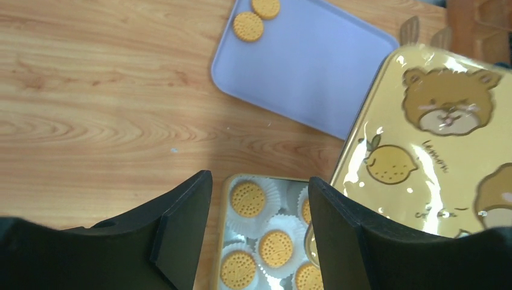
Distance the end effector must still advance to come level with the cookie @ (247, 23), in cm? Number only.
32.6
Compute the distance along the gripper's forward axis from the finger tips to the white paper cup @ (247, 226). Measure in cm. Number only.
6.4
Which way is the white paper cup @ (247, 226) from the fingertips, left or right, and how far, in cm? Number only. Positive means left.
1.8
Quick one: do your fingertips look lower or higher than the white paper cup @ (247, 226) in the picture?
higher
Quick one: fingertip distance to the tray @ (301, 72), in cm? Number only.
31.9
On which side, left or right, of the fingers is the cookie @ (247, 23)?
left
